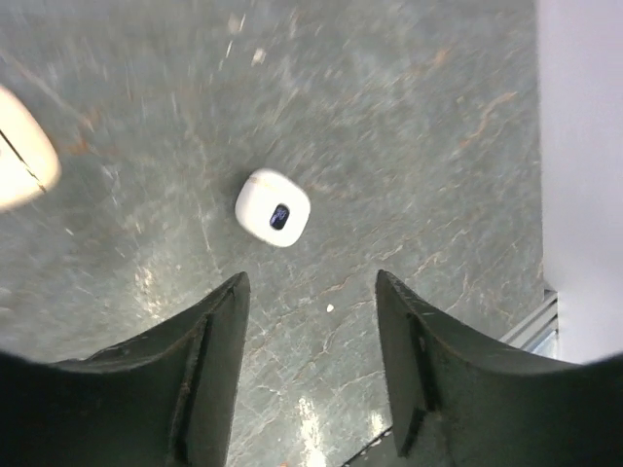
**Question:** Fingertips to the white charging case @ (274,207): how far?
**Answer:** about 11.4 centimeters

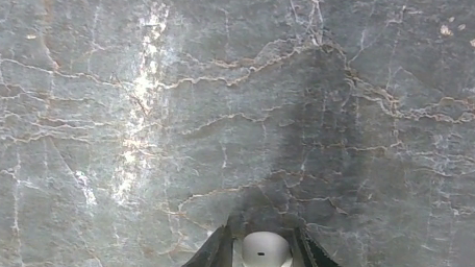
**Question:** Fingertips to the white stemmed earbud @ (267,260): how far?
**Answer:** about 0.8 centimeters

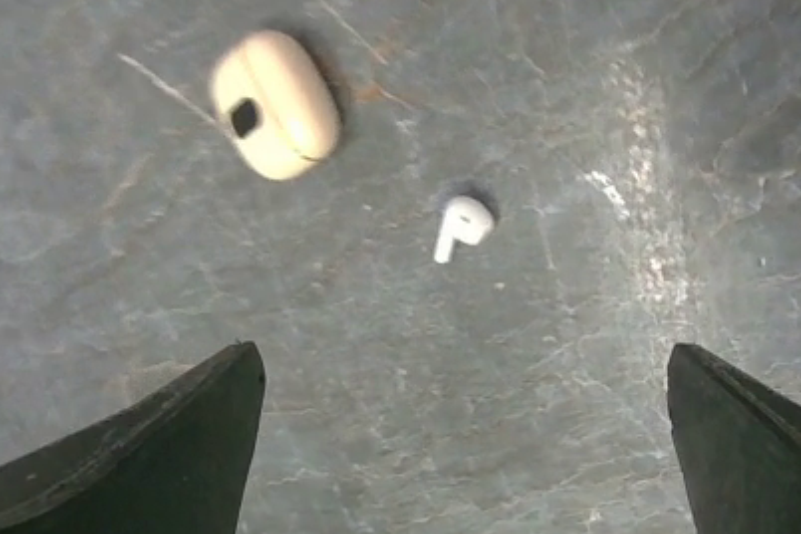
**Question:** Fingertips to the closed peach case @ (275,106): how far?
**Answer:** about 17.0 centimeters

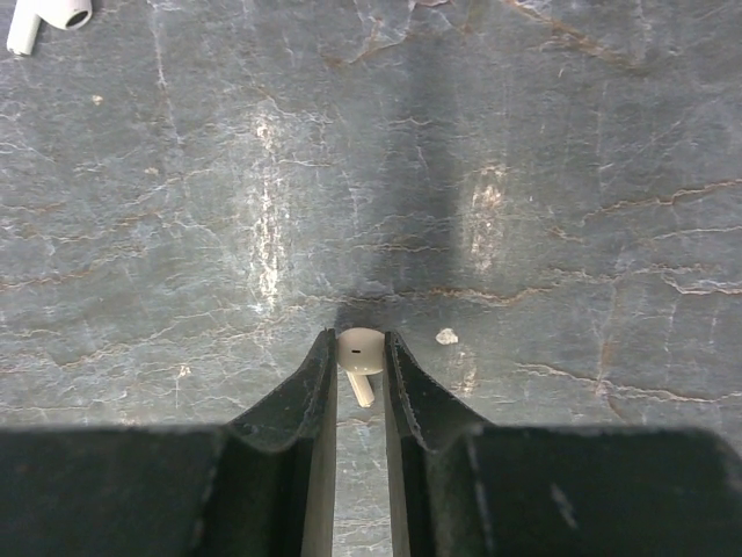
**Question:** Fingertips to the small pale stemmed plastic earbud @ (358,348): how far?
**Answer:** about 0.3 centimeters

